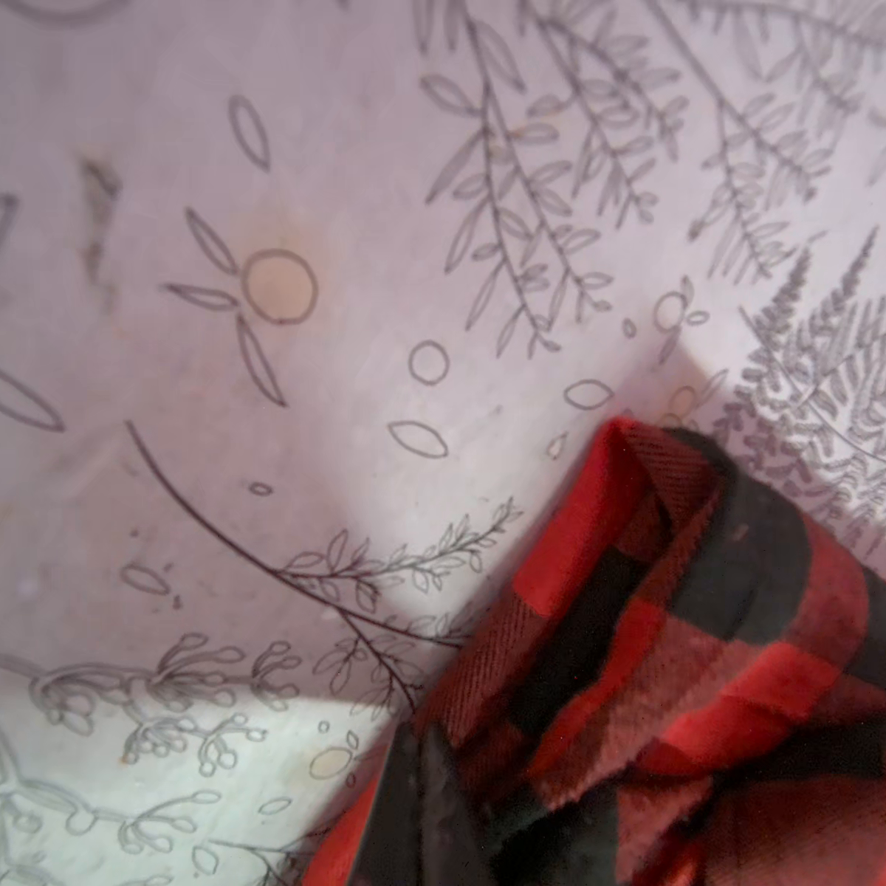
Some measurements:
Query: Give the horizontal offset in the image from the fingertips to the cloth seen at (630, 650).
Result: right by 39 mm
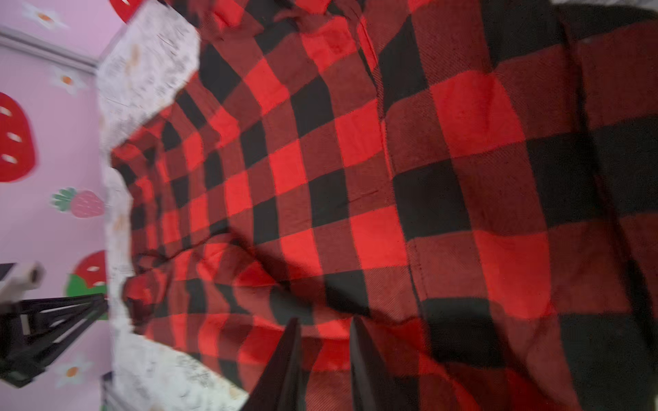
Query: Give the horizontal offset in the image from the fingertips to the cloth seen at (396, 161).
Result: right by 49 mm
